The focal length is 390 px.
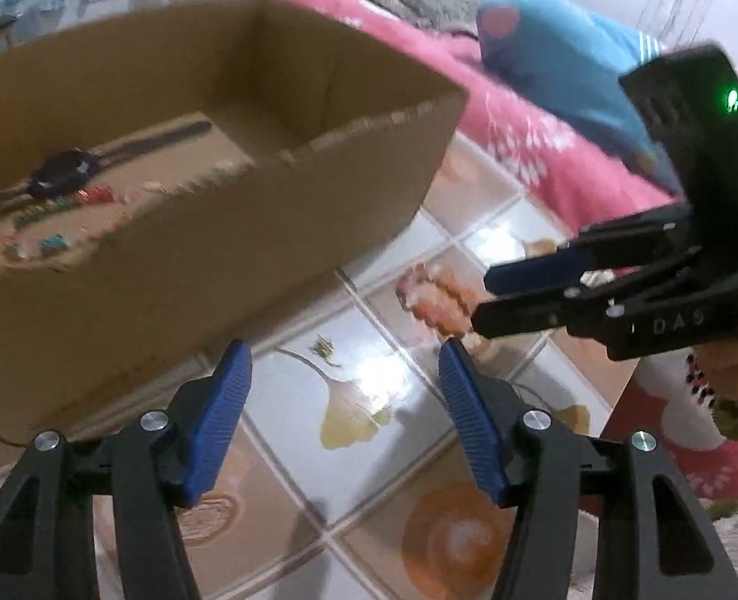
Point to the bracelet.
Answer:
(439, 300)

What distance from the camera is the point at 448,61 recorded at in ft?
1.44

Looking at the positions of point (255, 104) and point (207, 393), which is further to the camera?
point (255, 104)

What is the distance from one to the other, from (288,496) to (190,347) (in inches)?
3.35

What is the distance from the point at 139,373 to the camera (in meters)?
0.15

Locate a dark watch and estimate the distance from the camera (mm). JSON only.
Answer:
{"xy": [61, 171], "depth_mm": 198}

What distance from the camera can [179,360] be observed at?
0.577 ft

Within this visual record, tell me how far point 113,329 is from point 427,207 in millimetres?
242

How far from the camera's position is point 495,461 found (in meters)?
0.07

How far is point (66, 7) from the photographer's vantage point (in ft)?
2.85

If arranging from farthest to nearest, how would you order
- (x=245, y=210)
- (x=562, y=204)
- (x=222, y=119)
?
(x=562, y=204) > (x=222, y=119) > (x=245, y=210)

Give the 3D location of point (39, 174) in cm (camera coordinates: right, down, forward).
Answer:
(-23.5, -8.1, 19.1)

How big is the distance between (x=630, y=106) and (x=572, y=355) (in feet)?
1.30

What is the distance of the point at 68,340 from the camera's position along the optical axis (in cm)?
10.2

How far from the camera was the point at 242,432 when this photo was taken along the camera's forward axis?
0.17 metres

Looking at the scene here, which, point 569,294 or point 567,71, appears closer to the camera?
point 569,294

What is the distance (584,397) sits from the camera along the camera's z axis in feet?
0.76

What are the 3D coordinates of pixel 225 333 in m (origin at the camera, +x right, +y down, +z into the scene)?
(-0.074, 0.019, 0.192)

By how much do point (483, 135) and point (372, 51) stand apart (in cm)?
21.7
